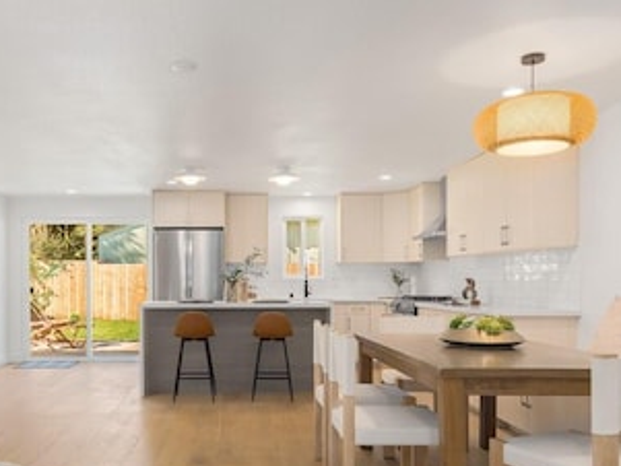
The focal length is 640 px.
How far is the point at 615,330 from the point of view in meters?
4.14

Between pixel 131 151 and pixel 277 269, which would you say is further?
pixel 277 269

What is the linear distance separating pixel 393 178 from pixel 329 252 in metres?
1.88

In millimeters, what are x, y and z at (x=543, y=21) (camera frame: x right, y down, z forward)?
(1049, -960, 3158)

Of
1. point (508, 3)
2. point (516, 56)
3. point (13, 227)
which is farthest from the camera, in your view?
point (13, 227)

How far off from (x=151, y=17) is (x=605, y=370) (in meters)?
2.34

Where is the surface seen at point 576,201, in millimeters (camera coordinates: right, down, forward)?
(2007, -228, 5209)

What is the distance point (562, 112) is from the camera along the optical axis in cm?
304

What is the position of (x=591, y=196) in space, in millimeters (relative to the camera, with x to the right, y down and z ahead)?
(2046, -250, 5050)

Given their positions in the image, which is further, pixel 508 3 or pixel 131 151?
pixel 131 151

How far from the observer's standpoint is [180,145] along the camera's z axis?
216 inches

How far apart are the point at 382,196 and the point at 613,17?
5.47 metres

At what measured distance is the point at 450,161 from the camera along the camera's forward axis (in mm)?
6604

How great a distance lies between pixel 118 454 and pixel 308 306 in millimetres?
2715

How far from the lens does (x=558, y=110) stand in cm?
304

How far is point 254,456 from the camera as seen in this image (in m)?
4.02

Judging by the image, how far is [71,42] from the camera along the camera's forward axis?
3143mm

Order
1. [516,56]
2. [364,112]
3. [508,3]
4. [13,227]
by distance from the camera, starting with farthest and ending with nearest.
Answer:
[13,227], [364,112], [516,56], [508,3]

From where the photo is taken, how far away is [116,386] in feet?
21.6

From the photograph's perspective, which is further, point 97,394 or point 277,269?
point 277,269

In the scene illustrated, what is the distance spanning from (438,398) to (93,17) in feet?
7.48

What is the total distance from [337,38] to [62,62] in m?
1.48

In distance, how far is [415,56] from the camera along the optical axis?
358cm
